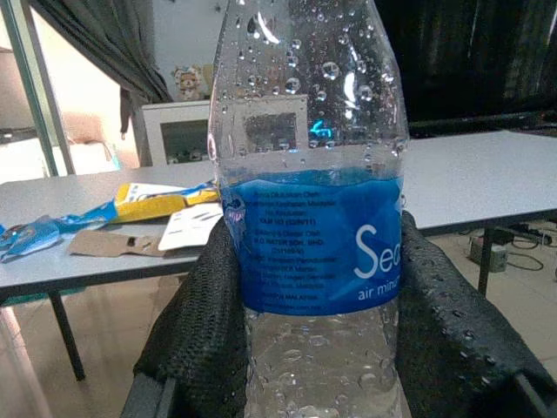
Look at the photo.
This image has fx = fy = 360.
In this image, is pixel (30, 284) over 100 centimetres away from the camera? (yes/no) no
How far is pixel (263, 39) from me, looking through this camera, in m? 0.076 metres
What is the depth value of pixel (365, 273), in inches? 2.7 inches
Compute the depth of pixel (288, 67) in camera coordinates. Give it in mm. 74 millimetres
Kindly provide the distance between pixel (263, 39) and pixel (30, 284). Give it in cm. 47.1 centimetres
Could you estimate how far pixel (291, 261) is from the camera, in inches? 2.7 inches
